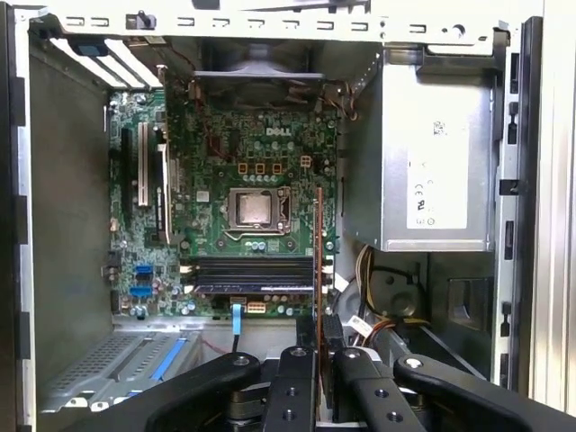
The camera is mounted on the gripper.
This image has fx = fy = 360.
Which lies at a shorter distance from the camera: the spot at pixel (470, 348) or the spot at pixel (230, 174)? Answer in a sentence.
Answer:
It looks like the spot at pixel (470, 348) is nearer.
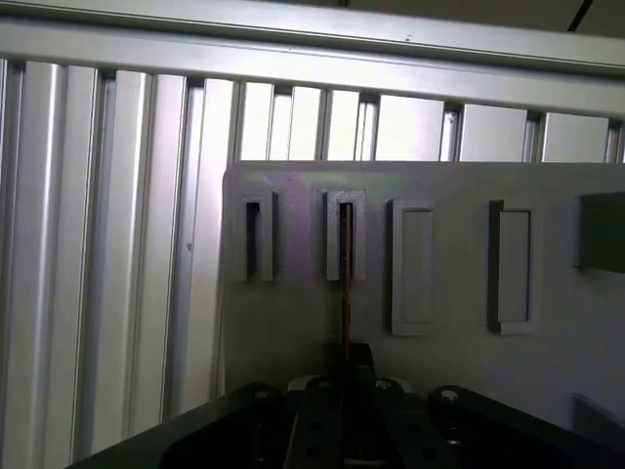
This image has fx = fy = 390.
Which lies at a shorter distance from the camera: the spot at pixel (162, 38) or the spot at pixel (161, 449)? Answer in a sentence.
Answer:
It looks like the spot at pixel (161, 449) is nearer.
